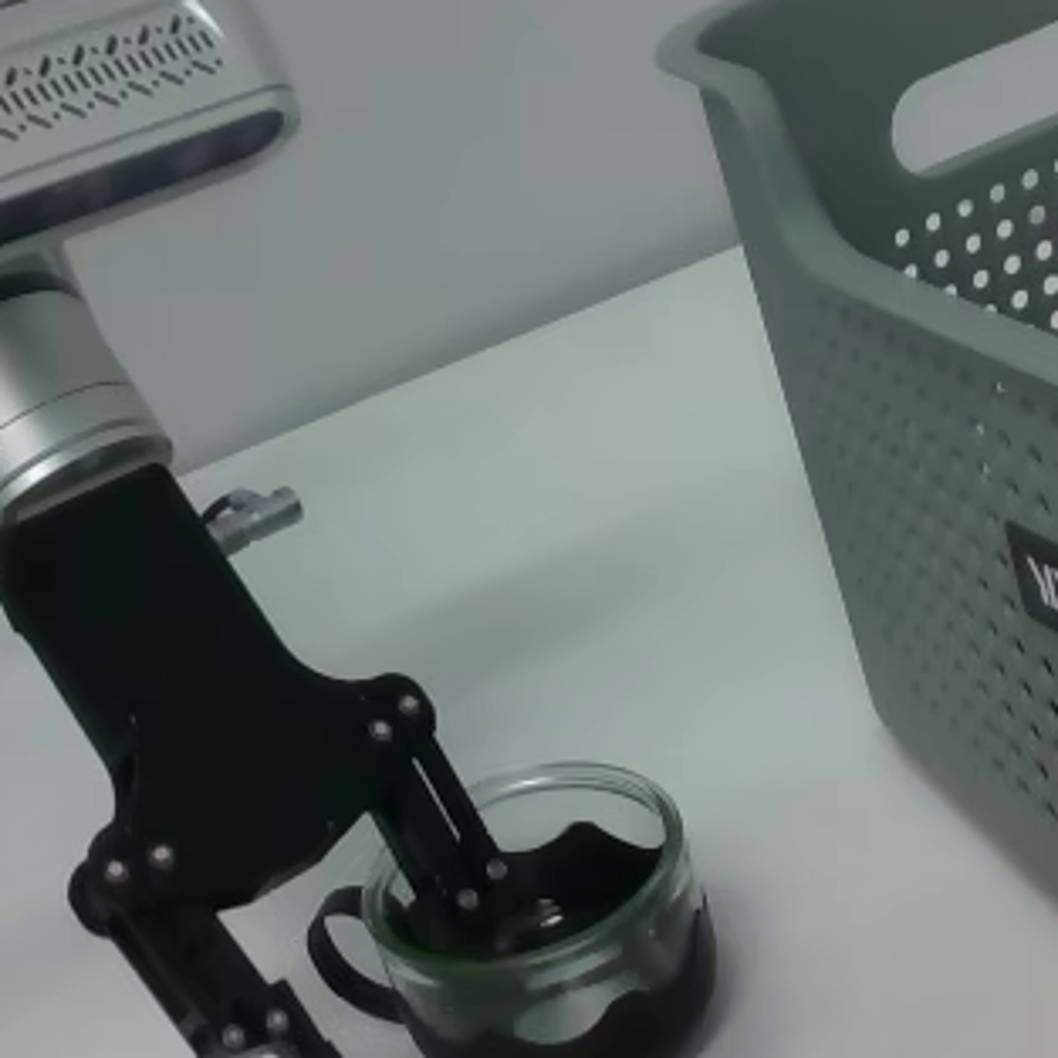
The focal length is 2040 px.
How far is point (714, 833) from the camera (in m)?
0.529
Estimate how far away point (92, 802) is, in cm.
64.1
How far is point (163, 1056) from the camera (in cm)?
51.7
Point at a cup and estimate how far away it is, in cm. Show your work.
Pixel: (576, 998)
Endpoints: (419, 1045), (683, 845)
Span in the image = sqrt((683 - 419)**2 + (1045 - 845)**2) = 331 px
Physical span ~ 7.4 cm
Distance from the camera = focal length * physical span / span in the image = 2040 * 7.4 / 331 = 45.6 cm
